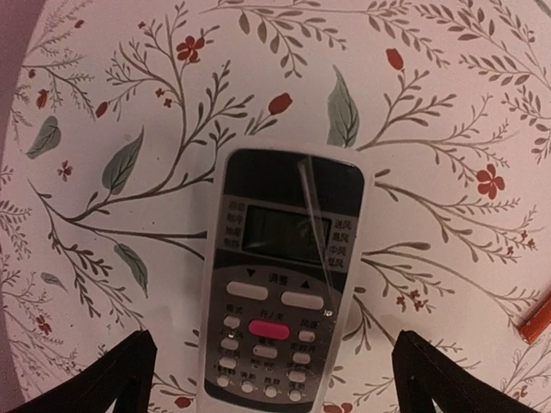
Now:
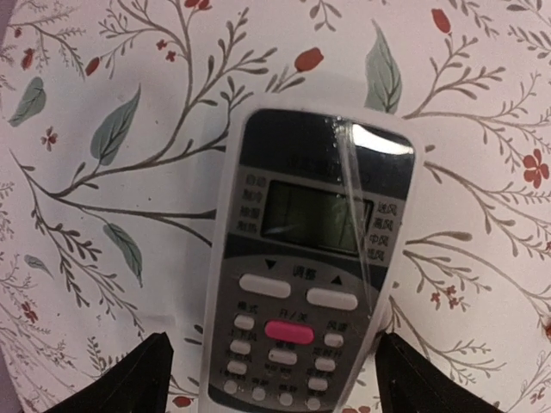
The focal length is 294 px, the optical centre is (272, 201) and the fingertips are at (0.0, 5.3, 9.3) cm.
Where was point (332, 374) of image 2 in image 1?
[308, 367]
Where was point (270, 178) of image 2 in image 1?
[248, 204]
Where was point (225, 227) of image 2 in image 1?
[214, 244]
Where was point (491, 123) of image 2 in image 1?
[442, 145]
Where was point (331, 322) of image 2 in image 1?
[303, 320]
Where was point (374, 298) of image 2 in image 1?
[338, 299]
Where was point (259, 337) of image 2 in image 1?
[245, 335]
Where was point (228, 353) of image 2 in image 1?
[220, 349]
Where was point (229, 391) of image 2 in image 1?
[222, 384]
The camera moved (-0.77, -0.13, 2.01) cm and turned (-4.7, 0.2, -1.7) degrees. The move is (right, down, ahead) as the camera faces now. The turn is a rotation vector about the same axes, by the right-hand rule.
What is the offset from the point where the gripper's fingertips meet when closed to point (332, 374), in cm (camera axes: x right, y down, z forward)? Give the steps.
In image 1: (308, 367)
Lens distortion: significant, but it mostly cancels in the depth
Corrected for the turn = (308, 367) rotated by (4.7, -0.2, 1.7) degrees = (301, 337)
Parallax in y = 337 - 374 = -37 px
Pixels from centre = 337 - 201 = 136 px
Depth = (focal length · move down - pixels from centre · move ahead) / parallax = (294 · (-0.13) - 136 · 2.01) / (-37) = (-38.22 - 273.36) / (-37) = -311.58 / (-37) = 8.4 cm
Right of the camera ≈ 2.0 cm
Down from the camera ≈ 5.7 cm
From the fingertips = (right, down, depth) - fingertips = (2.0, 5.7, 8.4) - (0.0, 5.3, 9.3) = (2.0, 0.4, -0.9) cm
Between the fingers? yes
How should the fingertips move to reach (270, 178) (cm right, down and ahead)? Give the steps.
In image 1: (248, 204)
Lens distortion: small
Corrected for the turn = (248, 204) rotated by (4.7, -0.2, 1.7) degrees = (247, 179)
Parallax in x = 247 - 270 = -23 px
Pixels from centre = 247 - 272 = -25 px
Depth = (focal length · move right - pixels from centre · move ahead) / parallax = (294 · (-0.77) - (-25) · 2.01) / (-23) = (-226.38 - (-50.25)) / (-23) = -176.13 / (-23) = 7.7 cm
Right of the camera = (x - centre x) · depth / focal length = (270 - 272) · 7.7 / 294 = -0.1 cm
Down from the camera = (y - centre y) · depth / focal length = (178 - 201) · 7.7 / 294 = -0.6 cm
From the fingertips = (right, down, depth) - fingertips = (-0.1, -0.6, 7.7) - (0.0, 5.3, 9.3) = (-0.1, -5.9, -1.6) cm
Between the fingers? no
